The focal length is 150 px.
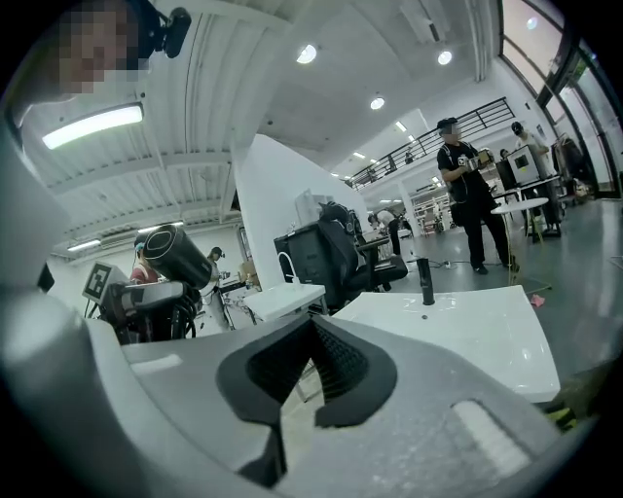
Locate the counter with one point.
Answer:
[466,332]

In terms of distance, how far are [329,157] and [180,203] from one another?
6135 mm

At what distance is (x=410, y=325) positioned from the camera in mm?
384

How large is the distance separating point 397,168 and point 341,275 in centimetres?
553.1

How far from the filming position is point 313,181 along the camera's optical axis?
343.5cm

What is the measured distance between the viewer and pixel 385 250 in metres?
3.545

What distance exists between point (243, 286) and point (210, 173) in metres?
2.088

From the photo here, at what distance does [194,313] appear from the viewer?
0.186 metres

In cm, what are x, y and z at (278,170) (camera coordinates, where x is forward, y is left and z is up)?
(287.4, 70.7, 155.4)

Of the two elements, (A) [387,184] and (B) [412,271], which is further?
(A) [387,184]

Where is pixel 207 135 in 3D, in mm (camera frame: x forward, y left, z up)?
(1431, 1382, 1437)

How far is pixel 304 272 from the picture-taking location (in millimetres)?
1636

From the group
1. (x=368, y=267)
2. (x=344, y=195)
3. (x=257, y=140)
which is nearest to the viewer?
(x=368, y=267)

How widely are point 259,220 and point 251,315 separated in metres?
1.050

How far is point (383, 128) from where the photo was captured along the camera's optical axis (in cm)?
467.6

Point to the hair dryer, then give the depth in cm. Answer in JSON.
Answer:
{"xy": [175, 254], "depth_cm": 16.2}

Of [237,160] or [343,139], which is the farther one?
[343,139]

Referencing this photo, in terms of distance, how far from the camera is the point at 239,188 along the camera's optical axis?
1.623 metres

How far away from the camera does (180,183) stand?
2.061 m
